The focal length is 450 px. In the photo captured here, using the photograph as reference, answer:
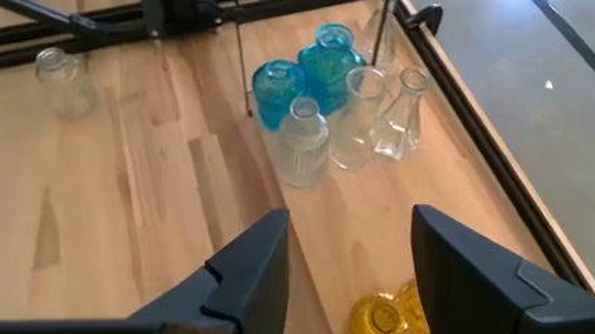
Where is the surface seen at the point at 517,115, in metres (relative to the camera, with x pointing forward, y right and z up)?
(1.773, 0.886, 0.209)

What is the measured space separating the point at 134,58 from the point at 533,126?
157.6cm

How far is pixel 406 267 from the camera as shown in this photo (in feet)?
1.722

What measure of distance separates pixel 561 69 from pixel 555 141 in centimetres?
40.7

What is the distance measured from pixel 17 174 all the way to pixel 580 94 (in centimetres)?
202.4

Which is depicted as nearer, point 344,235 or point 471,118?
point 344,235

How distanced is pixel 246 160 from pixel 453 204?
29.5cm

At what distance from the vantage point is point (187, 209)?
1.974 feet

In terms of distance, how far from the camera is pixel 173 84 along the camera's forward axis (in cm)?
70.6

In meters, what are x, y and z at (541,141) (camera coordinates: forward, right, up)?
(1.713, 0.953, 0.100)

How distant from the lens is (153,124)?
2.189ft

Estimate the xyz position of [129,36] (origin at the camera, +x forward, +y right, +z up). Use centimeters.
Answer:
(74.3, -28.1, 21.8)

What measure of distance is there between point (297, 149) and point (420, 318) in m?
0.218

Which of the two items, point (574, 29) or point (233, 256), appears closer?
point (233, 256)

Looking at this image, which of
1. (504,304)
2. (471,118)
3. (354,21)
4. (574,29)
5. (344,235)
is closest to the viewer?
(504,304)

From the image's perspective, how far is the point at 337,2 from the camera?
810mm

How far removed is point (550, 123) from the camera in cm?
175.7

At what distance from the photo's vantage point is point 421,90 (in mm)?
498

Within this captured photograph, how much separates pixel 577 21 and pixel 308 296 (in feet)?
7.201

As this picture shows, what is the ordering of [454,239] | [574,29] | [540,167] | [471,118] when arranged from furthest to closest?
[574,29] → [540,167] → [471,118] → [454,239]

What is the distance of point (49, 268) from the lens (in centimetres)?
55.8

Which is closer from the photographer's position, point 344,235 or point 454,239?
point 454,239

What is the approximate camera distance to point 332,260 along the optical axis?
20.74 inches
